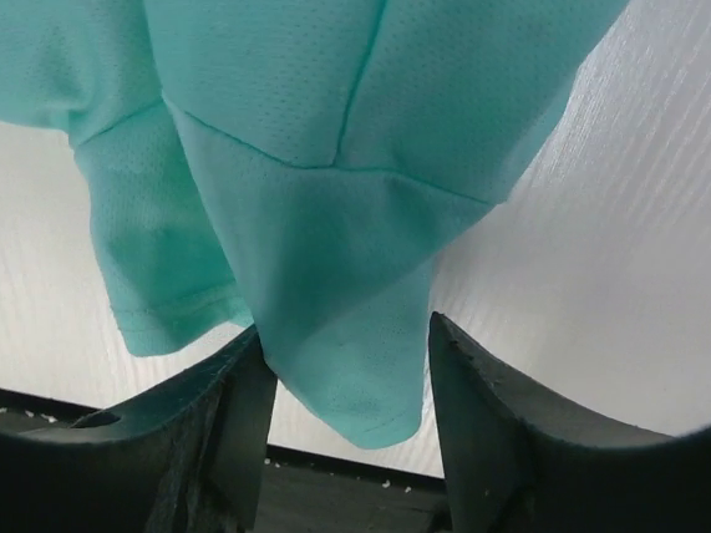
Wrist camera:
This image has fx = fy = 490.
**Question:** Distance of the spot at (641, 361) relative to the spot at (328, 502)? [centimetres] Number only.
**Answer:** 15.1

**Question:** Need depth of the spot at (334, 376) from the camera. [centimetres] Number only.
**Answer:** 14.0

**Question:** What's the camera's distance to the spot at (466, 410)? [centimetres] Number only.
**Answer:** 9.4

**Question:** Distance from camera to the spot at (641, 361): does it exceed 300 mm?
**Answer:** no

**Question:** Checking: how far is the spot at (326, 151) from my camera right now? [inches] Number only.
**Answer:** 3.9

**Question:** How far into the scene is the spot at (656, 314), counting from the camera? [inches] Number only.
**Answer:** 6.1

